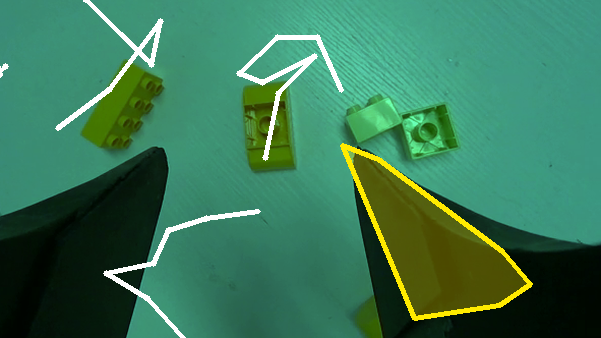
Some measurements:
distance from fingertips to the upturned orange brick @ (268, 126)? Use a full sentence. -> From the end effector fingertips to the upturned orange brick @ (268, 126) it is 134mm.
